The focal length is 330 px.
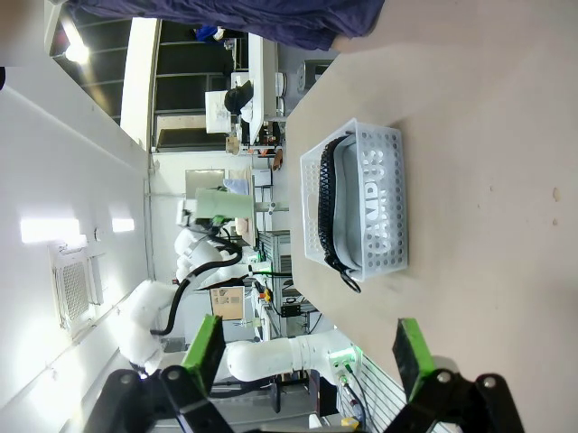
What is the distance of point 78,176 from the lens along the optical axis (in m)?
3.220

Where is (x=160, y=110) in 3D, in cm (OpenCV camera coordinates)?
(-201.6, -192.2, 496.9)

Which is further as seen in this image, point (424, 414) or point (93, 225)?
point (93, 225)

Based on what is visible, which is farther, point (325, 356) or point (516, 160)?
point (325, 356)

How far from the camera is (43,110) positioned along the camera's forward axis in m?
2.495

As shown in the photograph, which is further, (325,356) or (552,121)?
(325,356)

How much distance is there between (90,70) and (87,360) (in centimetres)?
428.7

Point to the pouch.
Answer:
(341, 207)

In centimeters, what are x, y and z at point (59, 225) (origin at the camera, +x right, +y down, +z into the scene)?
(-221.8, -0.7, 276.0)

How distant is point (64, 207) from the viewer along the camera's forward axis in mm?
2901

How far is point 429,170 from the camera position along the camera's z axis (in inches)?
15.99

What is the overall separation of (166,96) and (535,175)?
5558 mm

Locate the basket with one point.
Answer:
(316, 172)

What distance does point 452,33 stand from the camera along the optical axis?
29.3 cm

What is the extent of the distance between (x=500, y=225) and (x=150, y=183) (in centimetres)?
575.0

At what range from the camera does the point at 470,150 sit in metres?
0.316

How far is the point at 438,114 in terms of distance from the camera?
0.363 m

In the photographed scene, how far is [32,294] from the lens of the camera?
7.029ft

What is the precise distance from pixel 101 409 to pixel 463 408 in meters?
0.123
